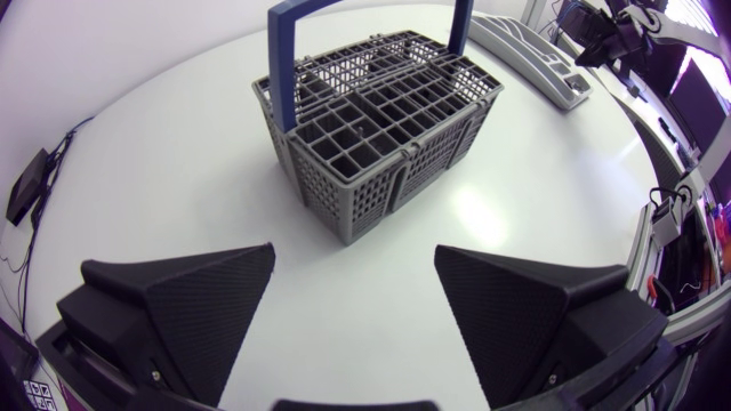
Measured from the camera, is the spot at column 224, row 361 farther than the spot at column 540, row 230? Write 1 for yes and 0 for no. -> 0
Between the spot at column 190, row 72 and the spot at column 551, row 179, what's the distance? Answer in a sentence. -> The straight-line distance between the spot at column 190, row 72 and the spot at column 551, row 179 is 71.2 centimetres.
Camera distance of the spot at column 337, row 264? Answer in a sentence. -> Seen from the camera, the spot at column 337, row 264 lies at a depth of 24.8 centimetres.
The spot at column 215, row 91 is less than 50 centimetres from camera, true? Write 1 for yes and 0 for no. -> 1
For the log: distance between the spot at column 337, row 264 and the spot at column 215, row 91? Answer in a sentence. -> The distance separating the spot at column 337, row 264 and the spot at column 215, row 91 is roughly 37.2 centimetres.
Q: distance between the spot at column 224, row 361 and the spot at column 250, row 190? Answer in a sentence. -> The distance from the spot at column 224, row 361 to the spot at column 250, row 190 is 24.8 centimetres.
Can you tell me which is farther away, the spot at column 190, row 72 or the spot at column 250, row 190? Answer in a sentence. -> Comparing how far the spot at column 190, row 72 and the spot at column 250, row 190 are from the camera, the farther is the spot at column 190, row 72.
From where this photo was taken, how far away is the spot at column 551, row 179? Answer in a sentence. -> The depth at the spot at column 551, row 179 is 31.5 centimetres.
